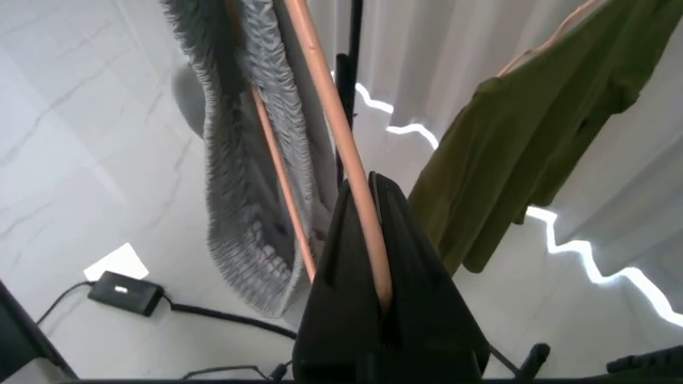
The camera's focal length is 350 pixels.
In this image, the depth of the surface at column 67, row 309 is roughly 109.6 cm.
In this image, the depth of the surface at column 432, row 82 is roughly 139.0 cm.
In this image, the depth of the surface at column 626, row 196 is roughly 102.2 cm.
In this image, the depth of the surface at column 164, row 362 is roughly 102.6 cm.
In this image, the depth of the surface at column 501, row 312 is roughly 113.3 cm.
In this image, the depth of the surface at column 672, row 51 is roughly 77.8 cm.
